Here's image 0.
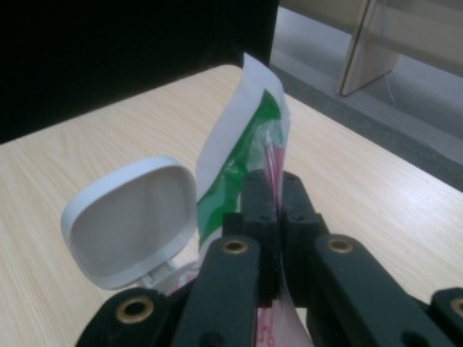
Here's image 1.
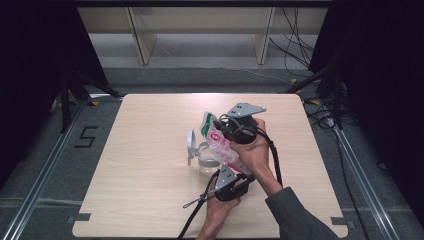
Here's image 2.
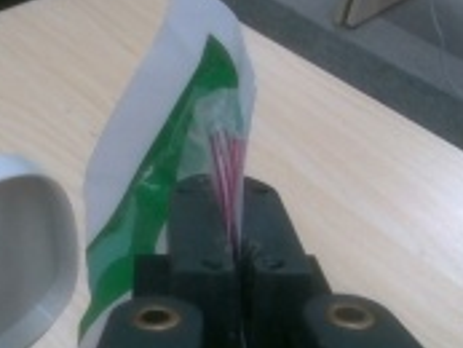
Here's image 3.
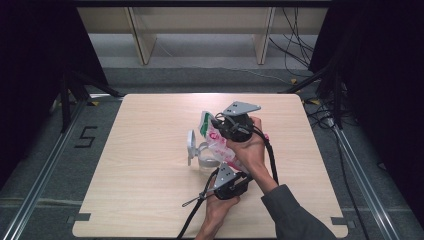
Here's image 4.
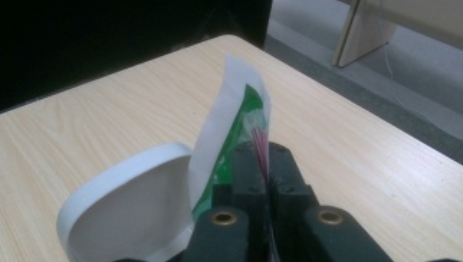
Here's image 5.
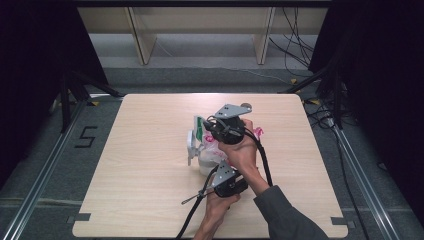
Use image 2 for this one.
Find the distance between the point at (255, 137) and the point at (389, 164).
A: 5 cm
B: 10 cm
B

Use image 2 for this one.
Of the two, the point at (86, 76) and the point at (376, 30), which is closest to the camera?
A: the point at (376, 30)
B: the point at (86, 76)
B

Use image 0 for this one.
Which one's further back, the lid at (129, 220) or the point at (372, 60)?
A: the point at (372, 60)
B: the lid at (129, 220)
A

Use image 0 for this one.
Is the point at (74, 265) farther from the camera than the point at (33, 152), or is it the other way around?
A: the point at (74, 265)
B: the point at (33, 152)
B

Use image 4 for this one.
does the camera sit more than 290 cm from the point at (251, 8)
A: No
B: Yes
A

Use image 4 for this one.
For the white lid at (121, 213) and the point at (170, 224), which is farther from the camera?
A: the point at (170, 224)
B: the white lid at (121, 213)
A

